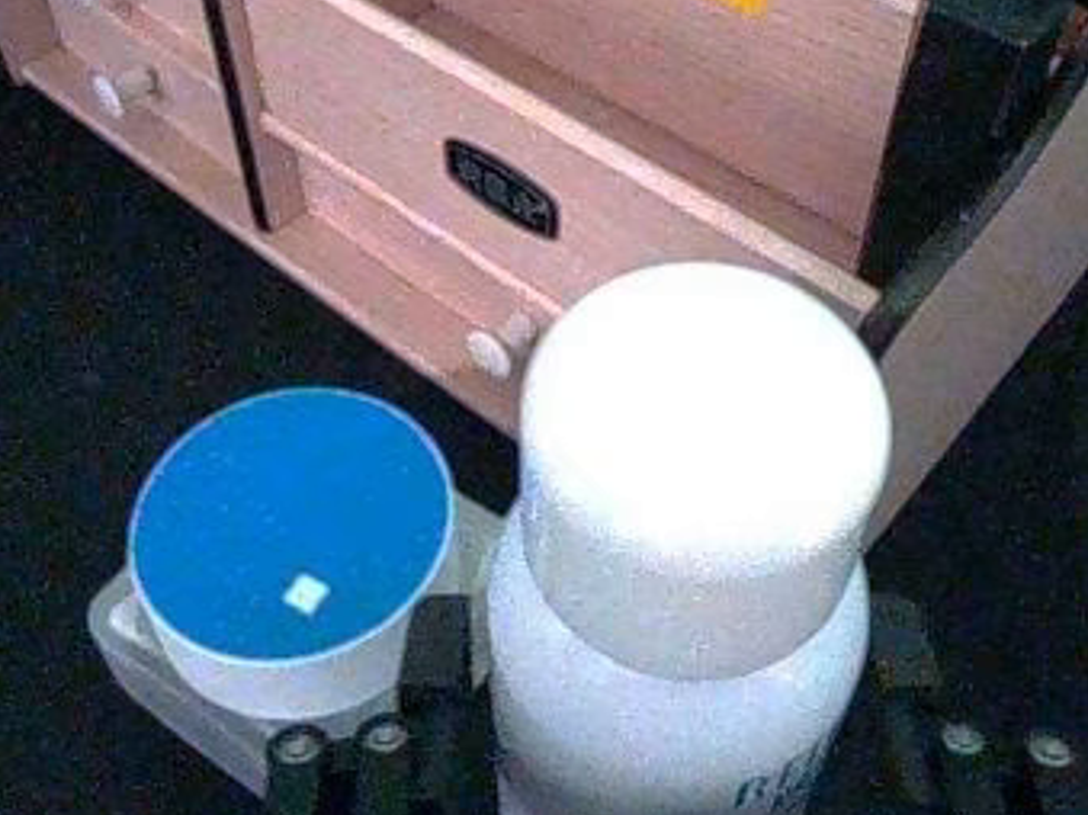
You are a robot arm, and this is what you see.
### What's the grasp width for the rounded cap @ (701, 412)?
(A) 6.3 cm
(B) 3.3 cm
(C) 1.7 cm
B

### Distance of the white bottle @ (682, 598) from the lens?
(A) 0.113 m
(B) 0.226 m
A

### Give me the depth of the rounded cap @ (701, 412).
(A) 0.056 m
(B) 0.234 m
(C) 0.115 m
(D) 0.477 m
C

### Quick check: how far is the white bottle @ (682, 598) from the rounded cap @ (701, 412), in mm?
17 mm

